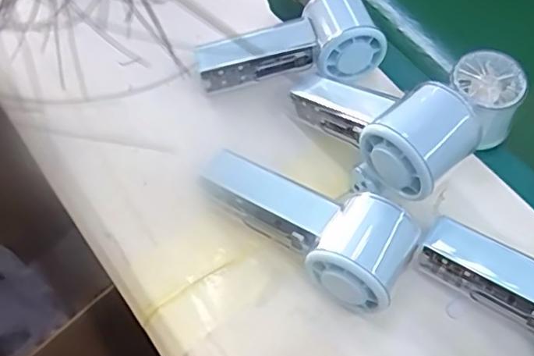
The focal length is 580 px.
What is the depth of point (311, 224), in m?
0.36
